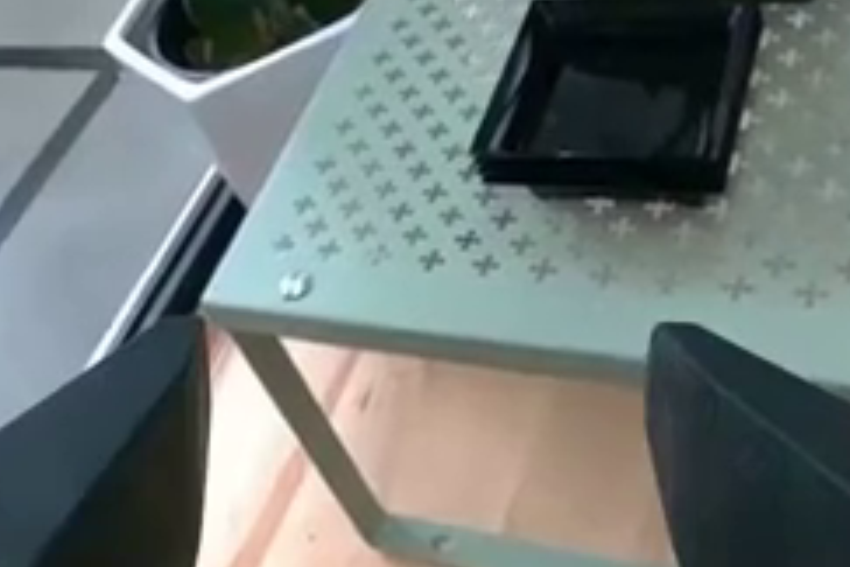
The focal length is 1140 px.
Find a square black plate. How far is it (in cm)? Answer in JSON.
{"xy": [610, 120], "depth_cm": 29.3}
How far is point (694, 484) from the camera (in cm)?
9.5
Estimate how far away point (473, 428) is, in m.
0.442
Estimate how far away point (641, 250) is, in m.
0.281
